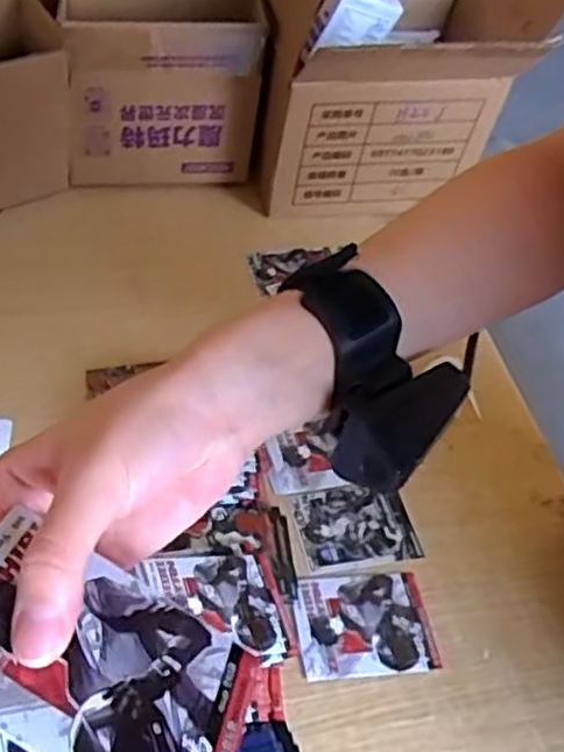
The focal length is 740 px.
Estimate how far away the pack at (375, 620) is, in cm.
56.2
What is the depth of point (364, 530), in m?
0.614
